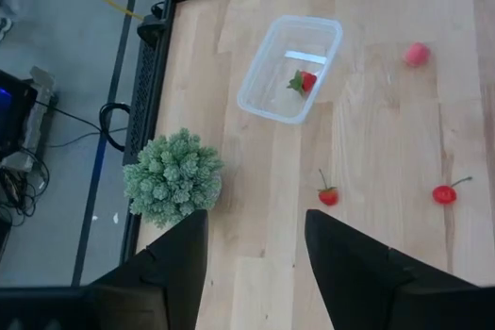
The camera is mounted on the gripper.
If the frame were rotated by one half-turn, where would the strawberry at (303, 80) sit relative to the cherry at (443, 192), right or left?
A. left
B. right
B
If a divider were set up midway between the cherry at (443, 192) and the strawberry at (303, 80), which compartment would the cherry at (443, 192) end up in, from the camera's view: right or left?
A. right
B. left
A
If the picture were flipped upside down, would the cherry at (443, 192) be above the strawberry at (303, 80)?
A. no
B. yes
B
